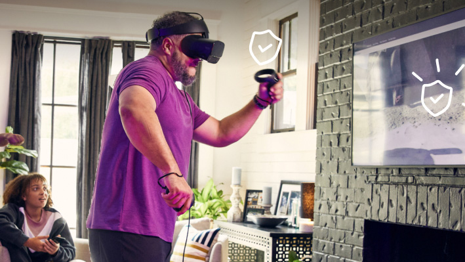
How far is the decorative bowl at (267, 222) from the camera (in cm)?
416.4
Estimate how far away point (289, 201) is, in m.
4.609
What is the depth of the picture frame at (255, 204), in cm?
490.2
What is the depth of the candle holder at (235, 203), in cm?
472.7
